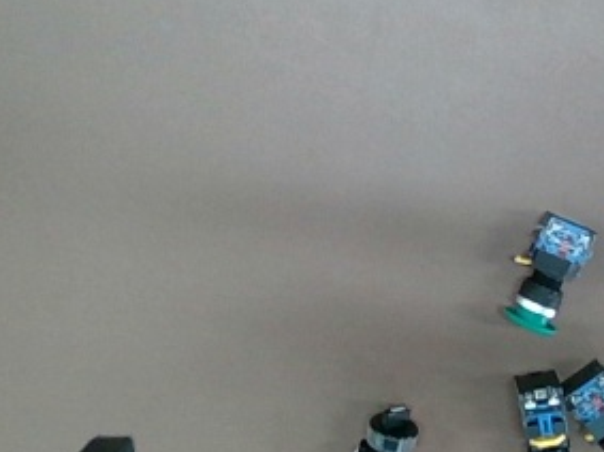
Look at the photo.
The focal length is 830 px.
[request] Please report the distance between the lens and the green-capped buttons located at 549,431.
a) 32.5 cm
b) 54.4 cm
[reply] b
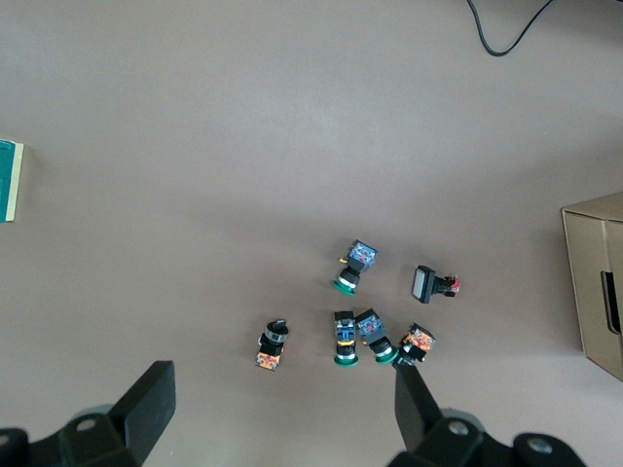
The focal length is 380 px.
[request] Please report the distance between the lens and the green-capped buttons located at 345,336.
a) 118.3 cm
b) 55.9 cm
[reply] b
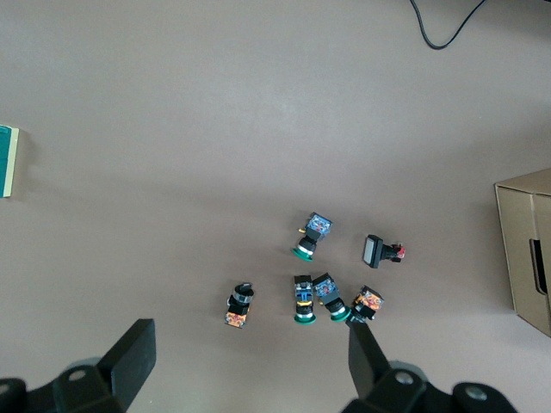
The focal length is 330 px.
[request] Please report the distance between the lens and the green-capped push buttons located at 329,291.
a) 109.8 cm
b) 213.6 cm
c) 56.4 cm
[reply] c
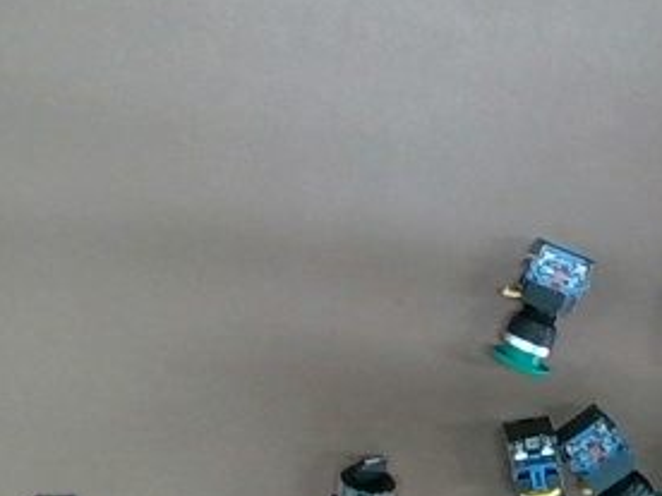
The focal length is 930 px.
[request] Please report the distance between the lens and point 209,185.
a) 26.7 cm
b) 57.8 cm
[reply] b
